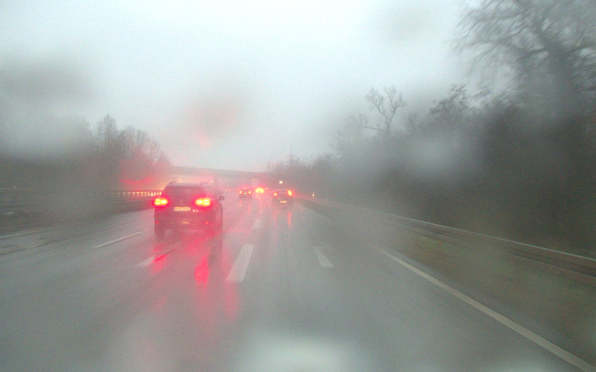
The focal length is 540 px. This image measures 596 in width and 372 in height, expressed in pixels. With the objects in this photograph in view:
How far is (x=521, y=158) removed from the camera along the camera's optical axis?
6773 mm

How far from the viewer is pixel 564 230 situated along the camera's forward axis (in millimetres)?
6629

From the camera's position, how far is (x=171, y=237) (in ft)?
49.5

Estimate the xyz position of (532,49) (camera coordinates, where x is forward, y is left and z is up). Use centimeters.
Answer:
(668, -293, 163)

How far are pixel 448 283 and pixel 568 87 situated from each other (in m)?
3.69

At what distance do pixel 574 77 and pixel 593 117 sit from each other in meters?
0.52

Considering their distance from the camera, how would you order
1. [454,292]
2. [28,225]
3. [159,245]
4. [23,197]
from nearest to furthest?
1. [454,292]
2. [159,245]
3. [28,225]
4. [23,197]

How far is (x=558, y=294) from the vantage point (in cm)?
815

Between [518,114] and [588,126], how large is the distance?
2.72 ft

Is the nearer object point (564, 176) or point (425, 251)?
point (564, 176)

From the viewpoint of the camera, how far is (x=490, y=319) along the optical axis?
6.70 m

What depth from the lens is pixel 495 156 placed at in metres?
7.03

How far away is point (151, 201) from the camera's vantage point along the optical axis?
1515cm

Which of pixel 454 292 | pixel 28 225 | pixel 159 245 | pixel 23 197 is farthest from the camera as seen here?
pixel 23 197

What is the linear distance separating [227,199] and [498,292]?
8.99m

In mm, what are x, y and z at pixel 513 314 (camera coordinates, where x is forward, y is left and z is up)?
(6759, -2715, -1548)

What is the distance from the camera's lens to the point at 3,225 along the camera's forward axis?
18.5 metres

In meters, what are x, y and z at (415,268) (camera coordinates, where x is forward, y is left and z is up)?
(11.09, -2.42, -1.62)

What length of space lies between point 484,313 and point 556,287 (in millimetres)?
3211

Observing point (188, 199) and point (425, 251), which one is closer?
point (425, 251)

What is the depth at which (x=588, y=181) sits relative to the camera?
21.6 ft

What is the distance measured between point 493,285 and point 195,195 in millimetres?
9095

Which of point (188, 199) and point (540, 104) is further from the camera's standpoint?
point (188, 199)
